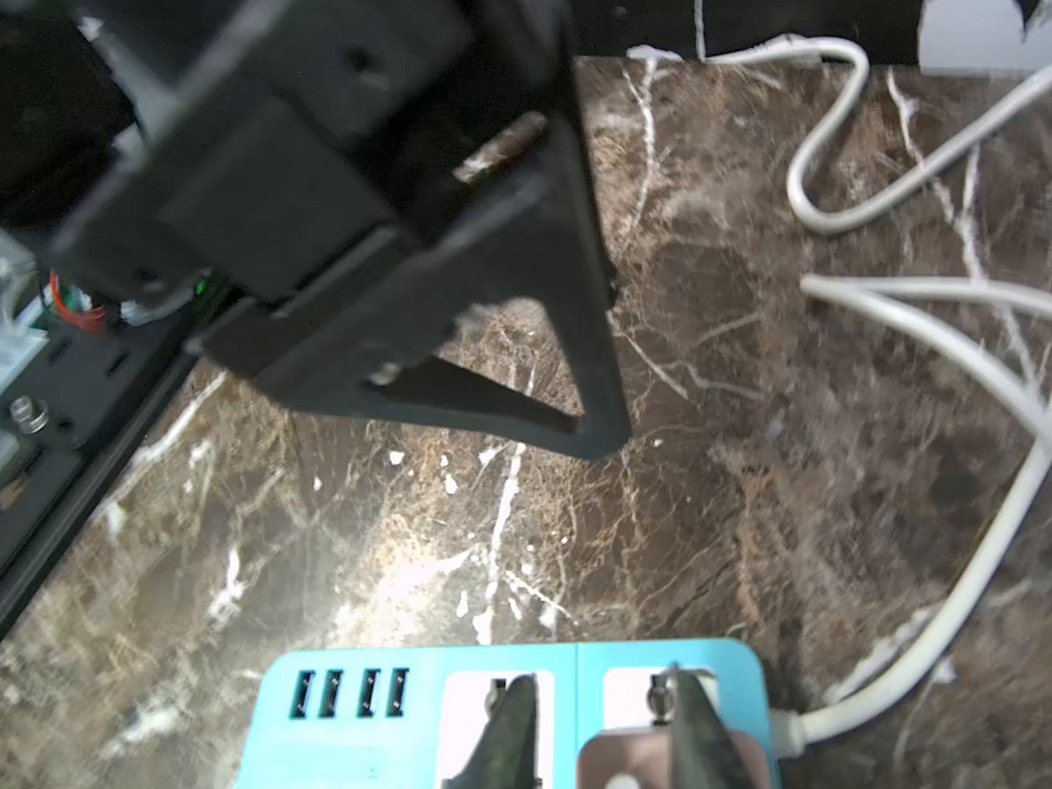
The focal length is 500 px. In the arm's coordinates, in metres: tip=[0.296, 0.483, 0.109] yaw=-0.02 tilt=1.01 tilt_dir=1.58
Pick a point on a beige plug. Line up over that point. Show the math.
Beige plug: pixel (629, 756)
Going straight down, the gripper lands at: (605, 712)
Gap right in the image ≈ 0.006 m
Gap up in the image ≈ -0.010 m
Image right, in the arm's axes = (cos(yaw), sin(yaw)) = (cos(-0.02), sin(-0.02)) = (1.000, -0.020)
Image up, in the arm's axes = (-sin(yaw), cos(yaw)) = (0.020, 1.000)
Move = gap right × image right + gap up × image up = 0.006 × (1.000, -0.020) + (-0.010) × (0.020, 1.000) = (0.006, -0.010) m
New position = tip + move = (0.296, 0.483) + (0.006, -0.010) = (0.302, 0.473) m
Distance to move = √(0.006² + (-0.010)²) = 0.012 m
Lined up before moving (within 0.02 m)? 0.012 < 0.02, so yes
